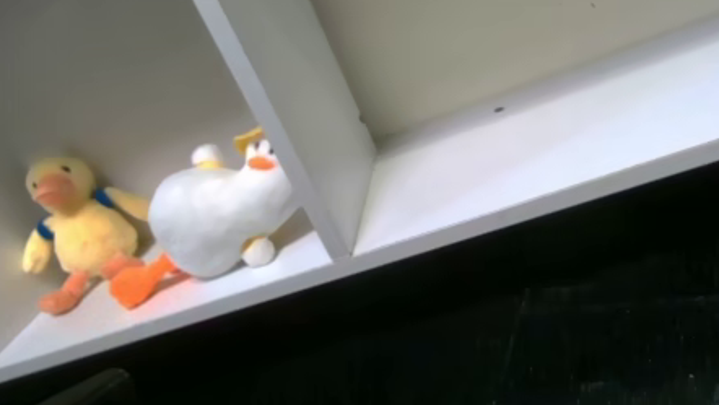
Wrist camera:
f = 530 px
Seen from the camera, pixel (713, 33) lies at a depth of 38.8cm.
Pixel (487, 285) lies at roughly 38.2cm from the camera.
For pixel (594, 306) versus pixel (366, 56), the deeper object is pixel (366, 56).
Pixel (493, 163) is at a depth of 35.1cm.
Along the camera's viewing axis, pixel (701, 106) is 29.9cm out.
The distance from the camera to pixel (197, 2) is 27.0cm.
